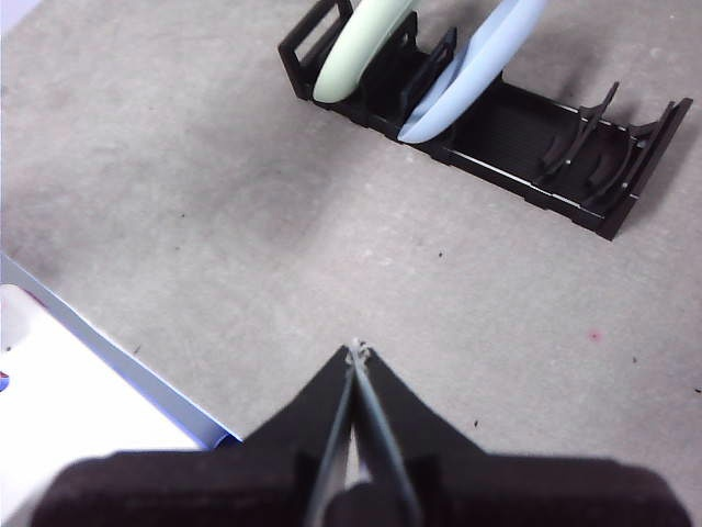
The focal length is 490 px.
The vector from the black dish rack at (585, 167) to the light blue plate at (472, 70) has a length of 8 inches.
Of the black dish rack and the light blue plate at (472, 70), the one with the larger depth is the black dish rack.
